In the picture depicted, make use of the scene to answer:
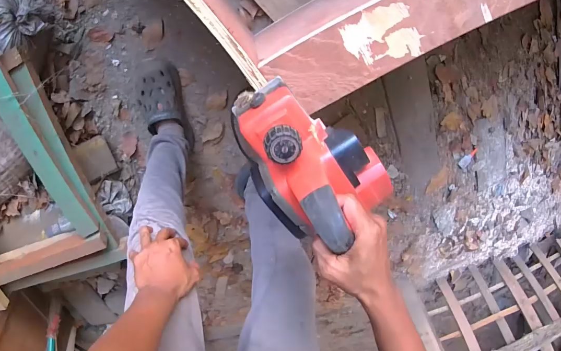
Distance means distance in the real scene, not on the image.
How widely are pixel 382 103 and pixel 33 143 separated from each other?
0.90 meters

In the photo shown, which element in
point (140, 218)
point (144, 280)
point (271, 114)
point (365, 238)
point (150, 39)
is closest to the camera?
point (365, 238)

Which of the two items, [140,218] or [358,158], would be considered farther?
[140,218]

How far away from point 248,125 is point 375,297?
25.3 cm

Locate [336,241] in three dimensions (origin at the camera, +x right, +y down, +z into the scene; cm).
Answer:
(6.0, 6.8, 32.9)

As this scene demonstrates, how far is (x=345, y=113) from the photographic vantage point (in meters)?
0.90

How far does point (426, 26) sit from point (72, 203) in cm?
78.9

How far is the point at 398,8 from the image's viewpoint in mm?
360

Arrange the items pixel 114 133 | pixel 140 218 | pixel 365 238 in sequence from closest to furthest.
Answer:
1. pixel 365 238
2. pixel 140 218
3. pixel 114 133

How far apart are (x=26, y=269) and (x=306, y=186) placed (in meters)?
0.84

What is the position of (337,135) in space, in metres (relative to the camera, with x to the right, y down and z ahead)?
(0.067, -0.047, 0.369)

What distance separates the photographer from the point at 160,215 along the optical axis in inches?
23.31

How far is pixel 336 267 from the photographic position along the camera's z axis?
1.115ft

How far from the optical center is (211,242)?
3.727ft

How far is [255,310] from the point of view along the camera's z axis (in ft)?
1.88

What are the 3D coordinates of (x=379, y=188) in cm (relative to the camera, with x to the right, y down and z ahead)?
(13.2, 1.5, 41.2)

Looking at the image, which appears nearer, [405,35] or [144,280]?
[405,35]

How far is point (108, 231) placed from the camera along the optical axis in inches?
30.12

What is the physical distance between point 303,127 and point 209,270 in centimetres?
101.1

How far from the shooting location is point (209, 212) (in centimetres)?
105.4

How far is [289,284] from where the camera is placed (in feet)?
1.86

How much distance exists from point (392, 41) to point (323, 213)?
0.25 meters

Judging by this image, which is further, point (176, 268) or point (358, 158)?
point (176, 268)
